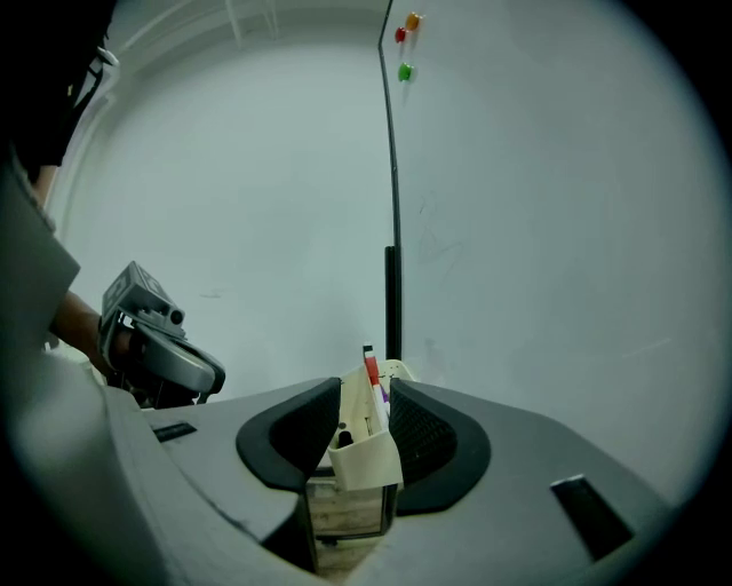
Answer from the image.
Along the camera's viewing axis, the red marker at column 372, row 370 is 0.203 metres out.
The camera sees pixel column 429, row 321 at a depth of 0.155 metres.
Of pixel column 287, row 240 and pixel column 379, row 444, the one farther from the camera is pixel column 287, row 240.
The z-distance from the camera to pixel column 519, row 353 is 0.061 metres.
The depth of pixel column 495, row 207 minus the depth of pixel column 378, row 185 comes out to -0.576 metres.
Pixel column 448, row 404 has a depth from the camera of 0.066 metres.
